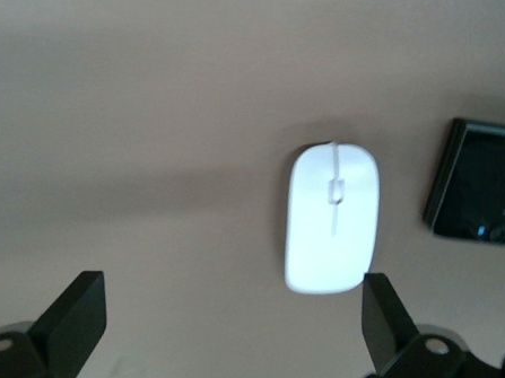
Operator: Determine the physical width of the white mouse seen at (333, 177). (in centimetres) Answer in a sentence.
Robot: The white mouse seen at (333, 177) has a width of 5.7 centimetres.
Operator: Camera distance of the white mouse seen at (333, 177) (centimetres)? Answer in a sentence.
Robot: From the viewpoint of this photo, the white mouse seen at (333, 177) is 27.2 centimetres away.
